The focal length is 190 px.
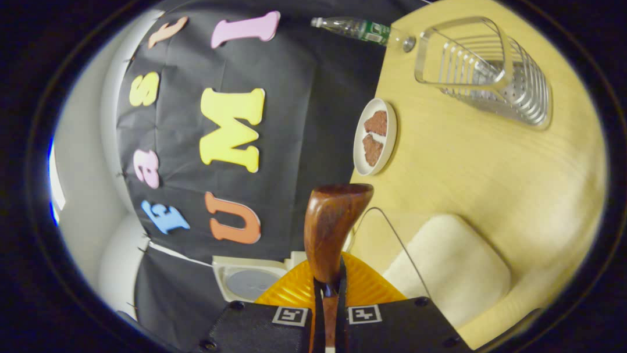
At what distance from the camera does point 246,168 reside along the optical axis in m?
0.739

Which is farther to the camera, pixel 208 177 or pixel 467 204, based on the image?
pixel 208 177

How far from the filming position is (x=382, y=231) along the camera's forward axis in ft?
1.207

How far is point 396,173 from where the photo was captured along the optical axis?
34.6 cm

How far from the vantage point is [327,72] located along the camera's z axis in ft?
1.782

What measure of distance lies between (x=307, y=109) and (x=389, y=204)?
45.0 cm

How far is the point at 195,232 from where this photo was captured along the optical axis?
2.861 ft

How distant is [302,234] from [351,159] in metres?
0.463

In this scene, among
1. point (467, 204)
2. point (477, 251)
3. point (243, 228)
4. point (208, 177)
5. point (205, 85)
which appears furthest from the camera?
point (243, 228)

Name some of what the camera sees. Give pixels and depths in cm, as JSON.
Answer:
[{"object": "wooden spoon", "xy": [331, 228], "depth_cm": 7.6}]

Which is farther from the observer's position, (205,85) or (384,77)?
(205,85)

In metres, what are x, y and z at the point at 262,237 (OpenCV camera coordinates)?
(-0.261, 0.342, 0.860)

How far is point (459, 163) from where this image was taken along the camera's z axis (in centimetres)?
18.4

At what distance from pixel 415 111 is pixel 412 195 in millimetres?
179

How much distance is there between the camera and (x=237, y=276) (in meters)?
0.405

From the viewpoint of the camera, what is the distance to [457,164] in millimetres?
188

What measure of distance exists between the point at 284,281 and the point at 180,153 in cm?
90.1

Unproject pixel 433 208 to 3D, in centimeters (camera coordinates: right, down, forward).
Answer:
(17.2, 5.2, 22.6)
